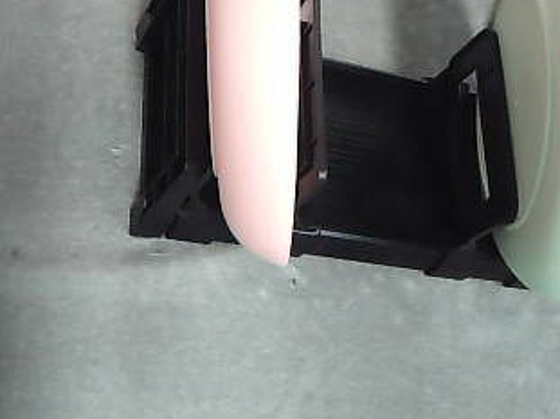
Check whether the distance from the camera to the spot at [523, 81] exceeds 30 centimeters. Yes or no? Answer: yes
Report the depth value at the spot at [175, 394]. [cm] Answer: The range from the camera to the spot at [175, 394] is 37.8 centimeters.
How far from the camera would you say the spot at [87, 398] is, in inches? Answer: The estimated depth of the spot at [87, 398] from the camera is 14.1 inches.
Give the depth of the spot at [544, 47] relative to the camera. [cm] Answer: The spot at [544, 47] is at a depth of 38.4 centimeters.
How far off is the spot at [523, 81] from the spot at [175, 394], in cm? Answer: Measured in 3D, the distance from the spot at [175, 394] to the spot at [523, 81] is 22.1 centimeters.
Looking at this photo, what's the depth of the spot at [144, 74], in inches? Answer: The estimated depth of the spot at [144, 74] from the camera is 17.1 inches.
